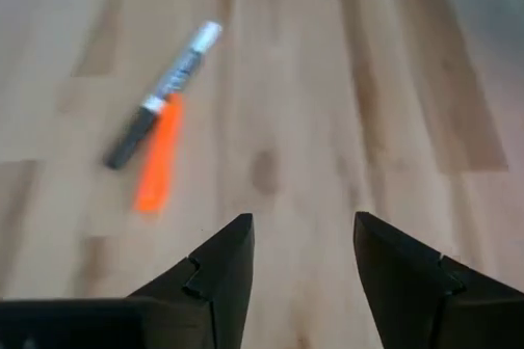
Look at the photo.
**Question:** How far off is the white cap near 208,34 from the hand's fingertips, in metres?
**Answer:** About 0.204m.

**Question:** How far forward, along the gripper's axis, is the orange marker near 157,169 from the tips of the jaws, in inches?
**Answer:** Close to 4.1in.

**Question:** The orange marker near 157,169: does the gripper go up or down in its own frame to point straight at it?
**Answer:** It's down in the gripper's frame.

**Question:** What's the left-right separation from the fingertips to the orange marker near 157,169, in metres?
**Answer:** 0.086m to the left, roughly.

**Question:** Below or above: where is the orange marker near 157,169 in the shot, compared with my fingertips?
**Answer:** The orange marker near 157,169 appears above the fingertips in the shot.

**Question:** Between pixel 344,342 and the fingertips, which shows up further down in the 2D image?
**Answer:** In the 2D image, pixel 344,342 appears further down.

